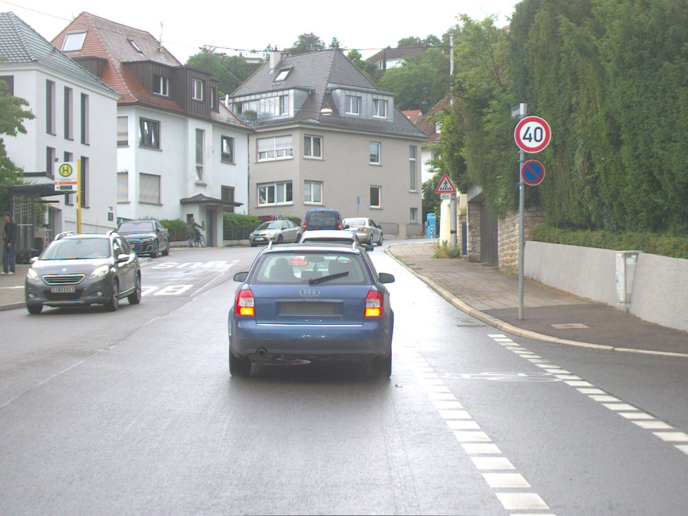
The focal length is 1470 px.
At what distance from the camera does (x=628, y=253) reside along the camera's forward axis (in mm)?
26429

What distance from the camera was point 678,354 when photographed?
1977 centimetres

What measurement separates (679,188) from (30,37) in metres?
46.0

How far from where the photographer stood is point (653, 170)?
25.1 m

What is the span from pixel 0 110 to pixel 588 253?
27.4m

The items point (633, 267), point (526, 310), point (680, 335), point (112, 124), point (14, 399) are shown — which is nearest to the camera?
point (14, 399)

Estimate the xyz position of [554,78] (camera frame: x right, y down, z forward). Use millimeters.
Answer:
(4713, -3993, 32998)

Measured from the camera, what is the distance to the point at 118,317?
26610 mm

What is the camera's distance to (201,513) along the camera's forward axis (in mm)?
8164

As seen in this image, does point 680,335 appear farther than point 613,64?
No

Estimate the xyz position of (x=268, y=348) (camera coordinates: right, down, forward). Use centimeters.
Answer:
(-74, 88, 1444)

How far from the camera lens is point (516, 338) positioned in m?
22.3

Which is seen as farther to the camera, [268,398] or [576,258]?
[576,258]

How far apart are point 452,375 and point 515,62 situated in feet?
90.0

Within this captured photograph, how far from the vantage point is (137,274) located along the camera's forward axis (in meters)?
29.5

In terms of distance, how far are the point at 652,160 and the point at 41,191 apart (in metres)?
29.7

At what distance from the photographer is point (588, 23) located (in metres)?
30.9

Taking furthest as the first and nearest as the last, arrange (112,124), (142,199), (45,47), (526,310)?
(142,199) > (112,124) > (45,47) > (526,310)

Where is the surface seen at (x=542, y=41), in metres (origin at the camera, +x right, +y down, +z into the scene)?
(4.77, -5.20, 35.53)

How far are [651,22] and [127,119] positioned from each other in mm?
50753

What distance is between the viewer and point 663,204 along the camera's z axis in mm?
25660

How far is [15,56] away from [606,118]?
1586 inches

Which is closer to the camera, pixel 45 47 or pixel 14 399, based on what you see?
pixel 14 399
